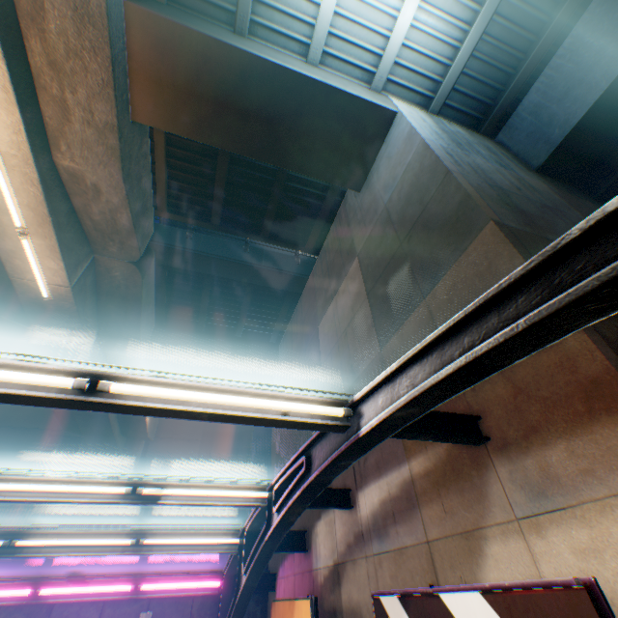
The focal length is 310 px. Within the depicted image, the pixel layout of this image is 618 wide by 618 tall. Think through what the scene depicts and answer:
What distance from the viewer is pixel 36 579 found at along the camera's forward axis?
843 centimetres

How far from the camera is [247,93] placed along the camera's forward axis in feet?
22.7

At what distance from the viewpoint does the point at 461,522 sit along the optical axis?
141 inches

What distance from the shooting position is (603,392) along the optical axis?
2516 millimetres

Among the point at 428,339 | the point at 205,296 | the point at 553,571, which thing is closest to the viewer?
the point at 428,339

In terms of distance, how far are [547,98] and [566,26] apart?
5.59ft

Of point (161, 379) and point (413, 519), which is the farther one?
point (413, 519)

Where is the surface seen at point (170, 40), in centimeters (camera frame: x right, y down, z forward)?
(-279, -541, 622)

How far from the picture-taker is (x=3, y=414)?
27.7m

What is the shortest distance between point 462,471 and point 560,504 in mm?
1116

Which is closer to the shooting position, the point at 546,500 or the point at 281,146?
the point at 546,500

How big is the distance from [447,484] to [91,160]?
9.26 metres

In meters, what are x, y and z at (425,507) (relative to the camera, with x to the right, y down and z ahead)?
(1.56, 2.66, 4.14)

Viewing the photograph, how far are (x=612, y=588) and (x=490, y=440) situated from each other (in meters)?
1.32

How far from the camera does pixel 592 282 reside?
132 centimetres

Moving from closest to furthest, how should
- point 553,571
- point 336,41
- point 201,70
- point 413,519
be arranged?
point 553,571 < point 413,519 < point 201,70 < point 336,41

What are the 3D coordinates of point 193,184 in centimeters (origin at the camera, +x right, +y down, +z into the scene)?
(-380, -408, 1016)

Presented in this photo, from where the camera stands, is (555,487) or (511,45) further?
(511,45)

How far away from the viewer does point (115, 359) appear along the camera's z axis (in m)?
12.7

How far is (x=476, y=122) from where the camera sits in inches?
356

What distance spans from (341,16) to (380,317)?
712 centimetres

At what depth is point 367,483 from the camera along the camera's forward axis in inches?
220

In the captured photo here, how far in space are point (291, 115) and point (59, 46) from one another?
444 cm
